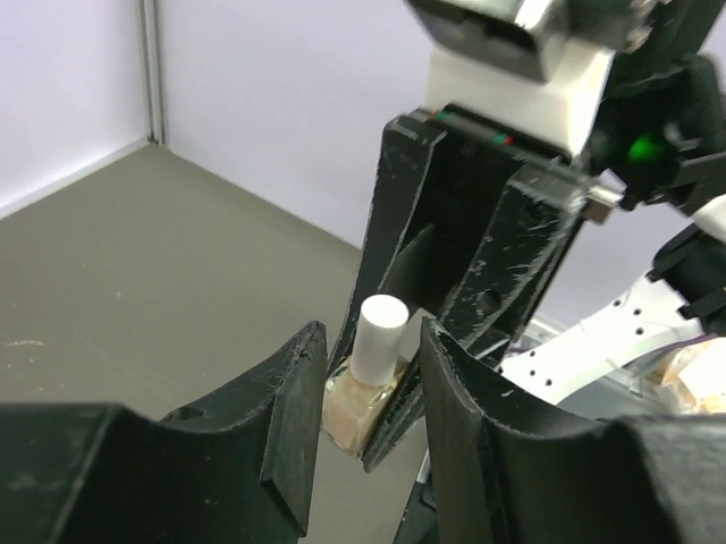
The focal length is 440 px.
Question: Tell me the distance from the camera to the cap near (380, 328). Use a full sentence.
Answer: In this image, the depth of the cap near (380, 328) is roughly 0.14 m.

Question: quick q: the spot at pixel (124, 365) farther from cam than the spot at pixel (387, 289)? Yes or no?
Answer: yes

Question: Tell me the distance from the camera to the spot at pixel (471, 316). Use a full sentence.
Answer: Looking through the camera, the spot at pixel (471, 316) is about 0.15 m away.

